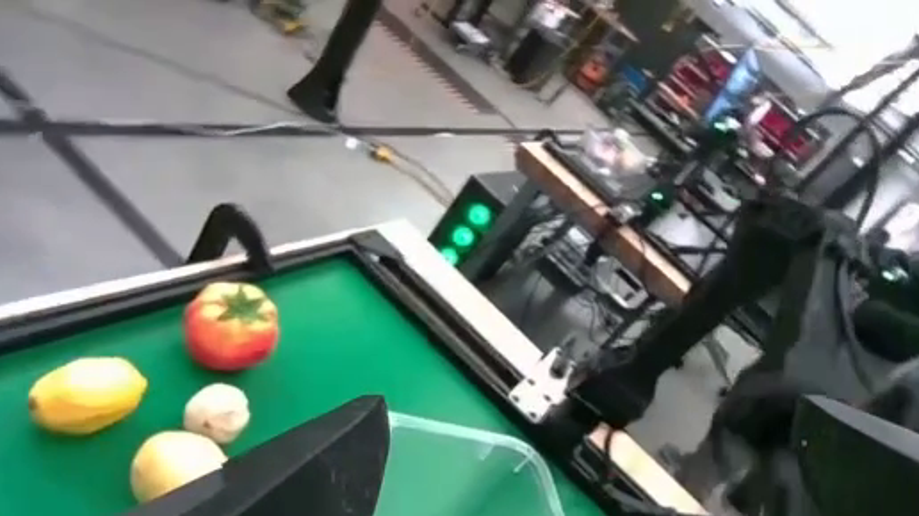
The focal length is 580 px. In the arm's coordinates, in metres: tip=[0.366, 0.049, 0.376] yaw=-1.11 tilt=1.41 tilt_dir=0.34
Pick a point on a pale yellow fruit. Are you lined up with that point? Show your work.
Pale yellow fruit: pixel (88, 394)
Going straight down, the gripper lands: below the picture
Gap right in the picture ≈ -0.164 m
Gap up in the picture ≈ 0.229 m
Picture right, in the arm's axes = (cos(yaw), sin(yaw)) = (cos(-1.11), sin(-1.11)) = (0.445, -0.896)
Picture up, in the arm's axes = (-sin(yaw), cos(yaw)) = (0.896, 0.445)
Move = gap right * picture right + gap up * picture up = -0.164 * (0.445, -0.896) + 0.229 * (0.896, 0.445) = (0.132, 0.249) m
Target = tip + move = (0.366, 0.049) + (0.132, 0.249) = (0.498, 0.298) m
Distance to move = sqrt(0.132^2 + 0.249^2) = 0.282 m
Lined up (within 0.02 m)? 0.282 >= 0.02, so no
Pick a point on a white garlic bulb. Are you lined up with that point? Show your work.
White garlic bulb: pixel (214, 408)
Going straight down, the gripper lands: below the picture
Gap right in the picture ≈ -0.092 m
Gap up in the picture ≈ 0.267 m
Picture right, in the arm's axes = (cos(yaw), sin(yaw)) = (cos(-1.11), sin(-1.11)) = (0.445, -0.896)
Picture up, in the arm's axes = (-sin(yaw), cos(yaw)) = (0.896, 0.445)
Move = gap right * picture right + gap up * picture up = -0.092 * (0.445, -0.896) + 0.267 * (0.896, 0.445) = (0.198, 0.201) m
Target = tip + move = (0.366, 0.049) + (0.198, 0.201) = (0.564, 0.250) m
Distance to move = sqrt(0.198^2 + 0.201^2) = 0.282 m
Lined up (within 0.02 m)? 0.282 >= 0.02, so no
